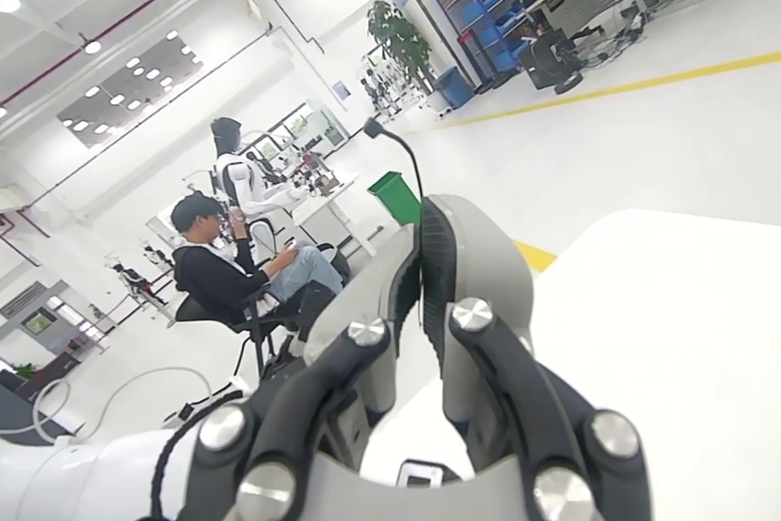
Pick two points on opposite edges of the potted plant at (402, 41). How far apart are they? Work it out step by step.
Physical size ≈ 126.1 cm
Edges: (371, 7), (433, 76)
Size in the image = sqrt((433 - 371)^2 + (76 - 7)^2) = 93 px
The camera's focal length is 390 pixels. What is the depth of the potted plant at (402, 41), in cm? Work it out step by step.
Depth = focal length * physical size / size in the image = 390 * 126.1 / 93 = 528.8 cm
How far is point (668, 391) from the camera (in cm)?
33.9
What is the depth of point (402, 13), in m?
5.166
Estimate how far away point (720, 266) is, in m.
0.408
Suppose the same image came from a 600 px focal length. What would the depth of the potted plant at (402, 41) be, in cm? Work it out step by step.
Depth = focal length * physical size / size in the image = 600 * 126.1 / 93 = 813.5 cm
